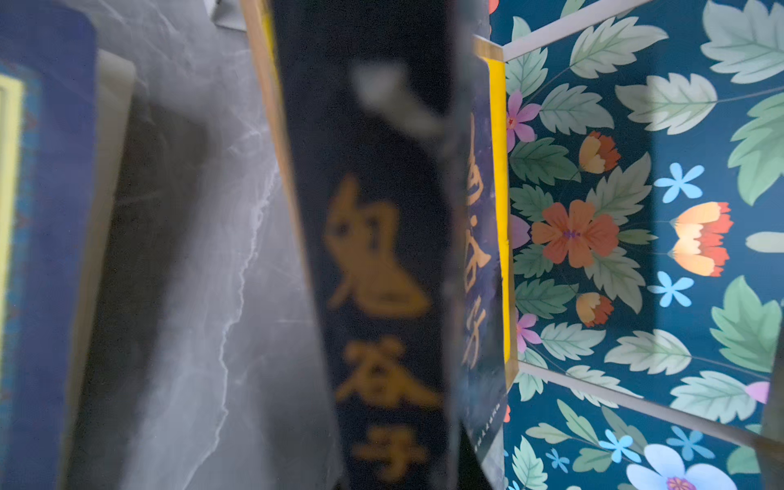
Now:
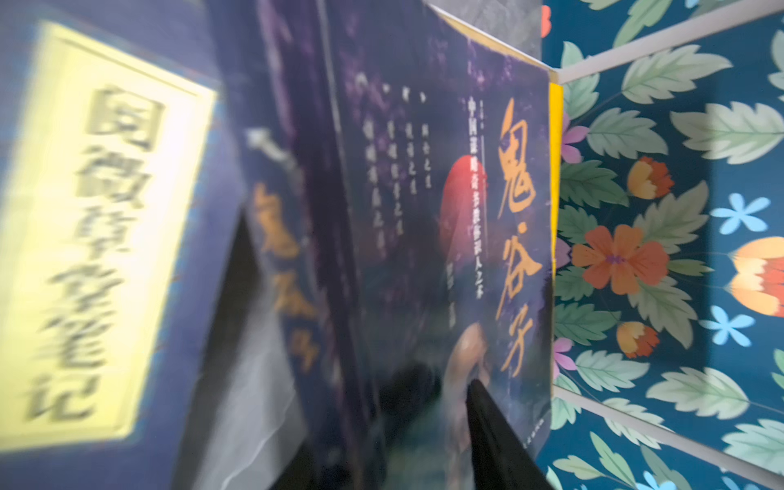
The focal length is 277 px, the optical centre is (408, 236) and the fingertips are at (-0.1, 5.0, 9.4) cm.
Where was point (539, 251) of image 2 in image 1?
[487, 243]
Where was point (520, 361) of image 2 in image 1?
[476, 352]
